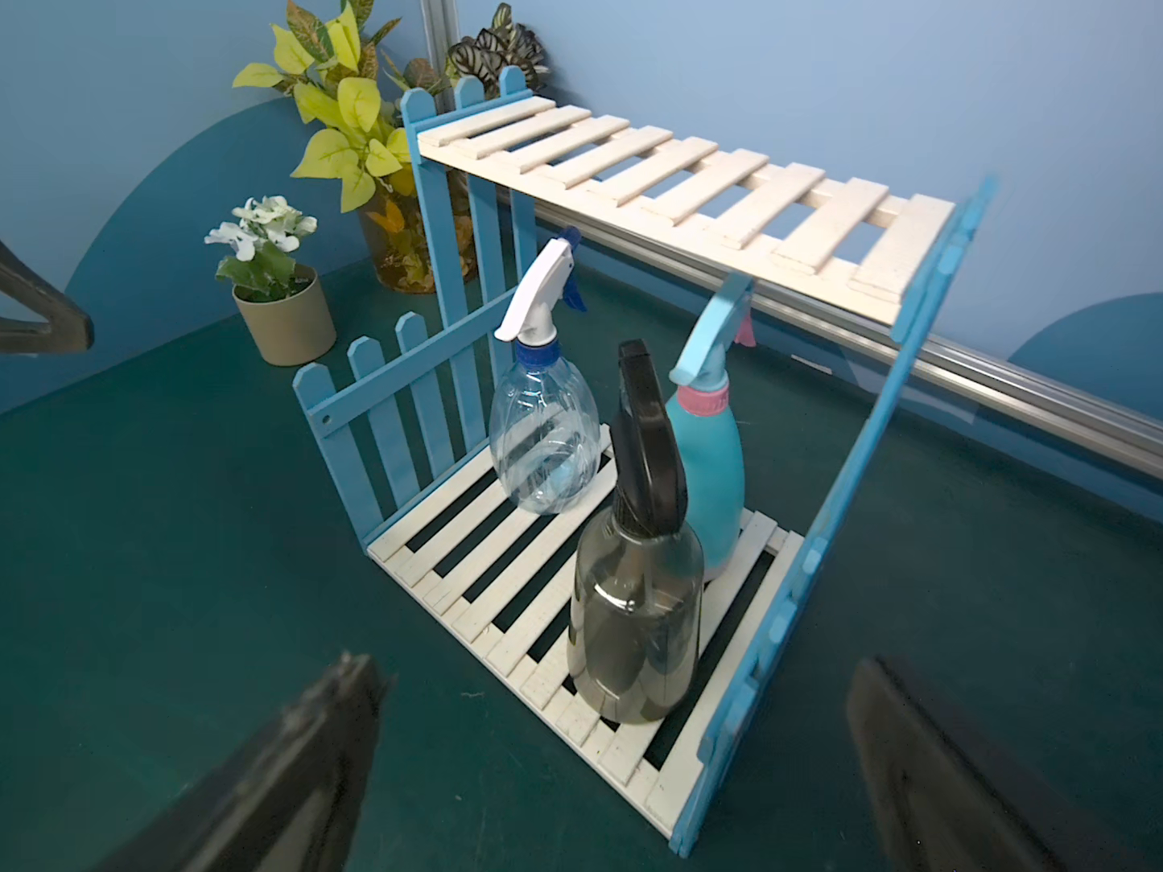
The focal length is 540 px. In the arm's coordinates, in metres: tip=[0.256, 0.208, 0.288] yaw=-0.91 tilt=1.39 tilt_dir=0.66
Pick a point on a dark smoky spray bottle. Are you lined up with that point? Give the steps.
Dark smoky spray bottle: at (635, 600)
Spot straight below the gripper: below the image
Error right in the image ~ 0.017 m
Error up in the image ~ 0.121 m
Image right, in the arm's axes = (cos(yaw), sin(yaw)) = (cos(-0.91), sin(-0.91)) = (0.614, -0.790)
Image up, in the arm's axes = (-sin(yaw), cos(yaw)) = (0.790, 0.614)
Move = error right * image right + error up * image up = 0.017 * (0.614, -0.790) + 0.121 * (0.790, 0.614) = (0.106, 0.061) m
New position = tip + move = (0.256, 0.208) + (0.106, 0.061) = (0.362, 0.269) m
Length of the move = sqrt(0.106**2 + 0.061**2) = 0.122 m
Lined up (within 0.02 m)? 0.122 >= 0.02, so no
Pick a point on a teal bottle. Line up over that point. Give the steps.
Teal bottle: at (711, 467)
Spot straight below the gripper: below the image
Error right in the image ~ 0.071 m
Error up in the image ~ 0.212 m
Image right, in the arm's axes = (cos(yaw), sin(yaw)) = (cos(-0.91), sin(-0.91)) = (0.614, -0.790)
Image up, in the arm's axes = (-sin(yaw), cos(yaw)) = (0.790, 0.614)
Move = error right * image right + error up * image up = 0.071 * (0.614, -0.790) + 0.212 * (0.790, 0.614) = (0.211, 0.074) m
New position = tip + move = (0.256, 0.208) + (0.211, 0.074) = (0.467, 0.282) m
Length of the move = sqrt(0.211**2 + 0.074**2) = 0.224 m
Lined up already (within 0.02 m)? 0.224 >= 0.02, so no
